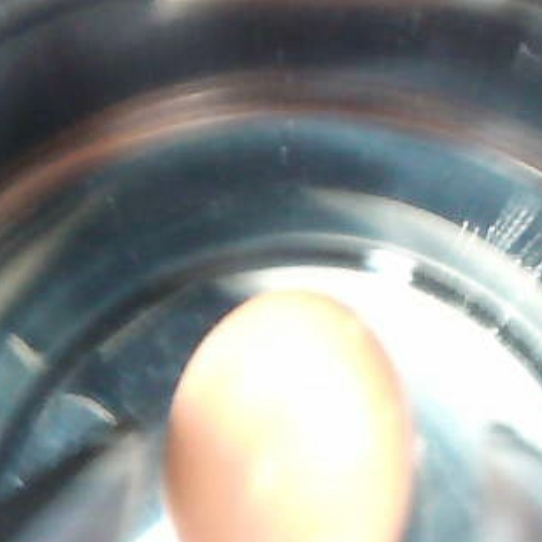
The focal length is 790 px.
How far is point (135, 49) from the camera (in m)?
0.141
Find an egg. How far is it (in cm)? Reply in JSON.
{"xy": [290, 437], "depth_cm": 11.3}
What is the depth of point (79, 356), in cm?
18.7
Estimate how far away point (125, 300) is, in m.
0.187
